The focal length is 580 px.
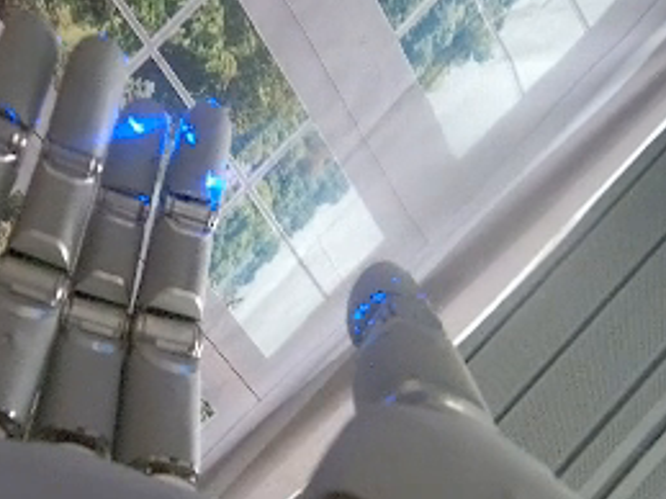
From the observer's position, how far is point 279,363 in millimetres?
809

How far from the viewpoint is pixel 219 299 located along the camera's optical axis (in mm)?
741

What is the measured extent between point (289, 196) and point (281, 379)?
237 millimetres

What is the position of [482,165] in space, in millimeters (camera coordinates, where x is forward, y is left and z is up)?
(939, -196, 106)

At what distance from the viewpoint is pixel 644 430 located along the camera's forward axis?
148.1 centimetres

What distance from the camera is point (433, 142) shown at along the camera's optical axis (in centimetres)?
88.3

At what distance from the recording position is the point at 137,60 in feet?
2.081

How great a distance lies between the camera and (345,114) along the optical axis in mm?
798

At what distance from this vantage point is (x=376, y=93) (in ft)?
2.684

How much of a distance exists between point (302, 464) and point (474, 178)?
45.5cm

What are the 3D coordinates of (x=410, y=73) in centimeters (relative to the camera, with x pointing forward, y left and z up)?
(84.2, -8.7, 21.0)

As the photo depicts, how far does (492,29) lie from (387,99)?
180 mm

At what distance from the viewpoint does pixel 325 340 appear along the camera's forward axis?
2.772ft

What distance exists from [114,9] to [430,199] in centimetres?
49.7

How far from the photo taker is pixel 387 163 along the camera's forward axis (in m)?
0.847

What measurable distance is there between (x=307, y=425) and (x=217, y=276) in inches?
9.78

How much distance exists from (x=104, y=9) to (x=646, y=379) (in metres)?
1.446

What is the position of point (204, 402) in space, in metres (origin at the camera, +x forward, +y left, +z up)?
(0.753, 0.173, -0.192)

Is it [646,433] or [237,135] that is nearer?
[237,135]
